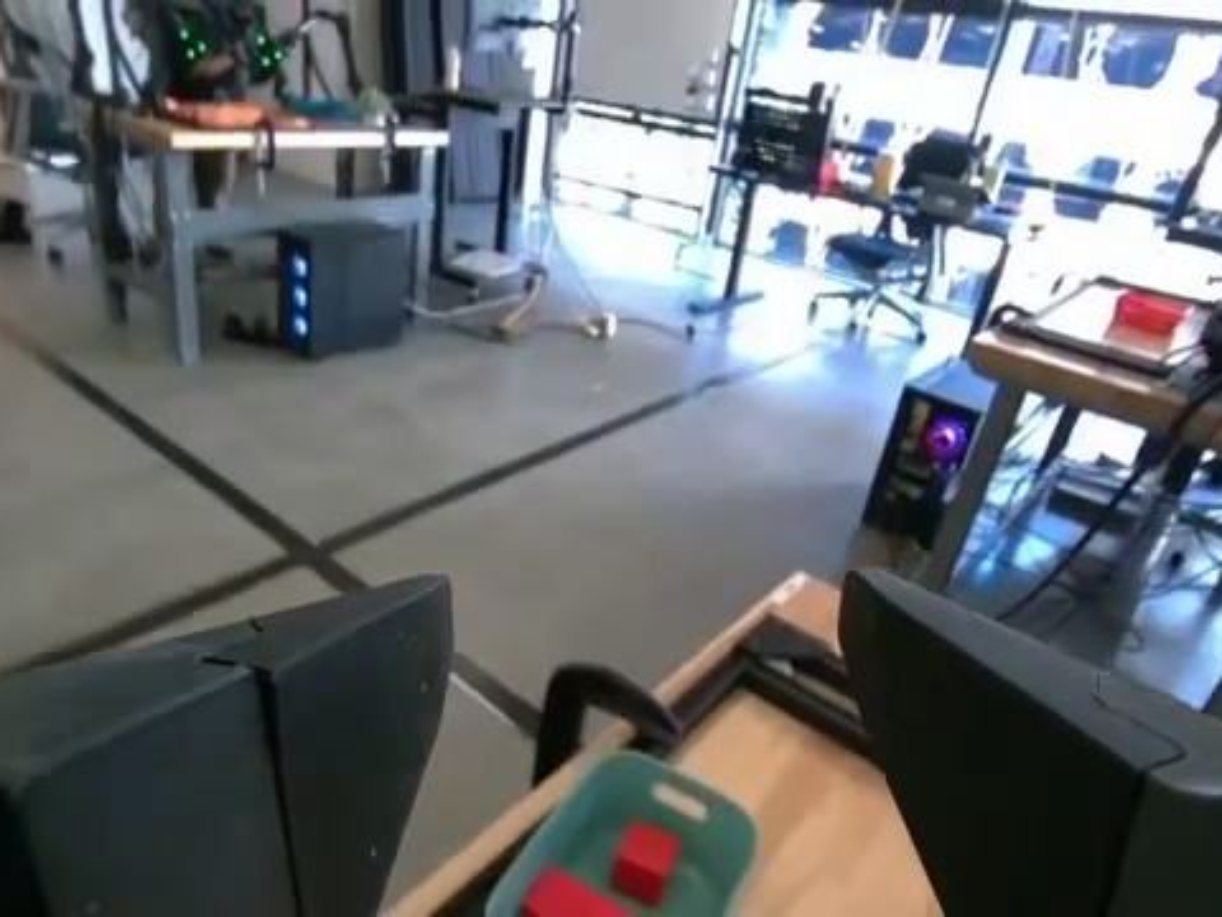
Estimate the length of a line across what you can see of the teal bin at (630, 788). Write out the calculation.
Physical span ≈ 12.7 cm
Edge pixels: (535, 834), (754, 834)
Apparent span = 754 − 535 = 219 px
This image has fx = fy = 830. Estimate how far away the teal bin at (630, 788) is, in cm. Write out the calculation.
Distance from the camera = focal length × physical span ÷ apparent span = 830 × 12.7 ÷ 219 = 48.1 cm
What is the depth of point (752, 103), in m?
4.105
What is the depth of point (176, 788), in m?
0.049
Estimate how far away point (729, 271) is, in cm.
464.5
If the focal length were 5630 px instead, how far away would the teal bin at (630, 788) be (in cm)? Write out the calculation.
Distance from the camera = focal length × physical span ÷ apparent span = 5630 × 12.7 ÷ 219 = 326.5 cm
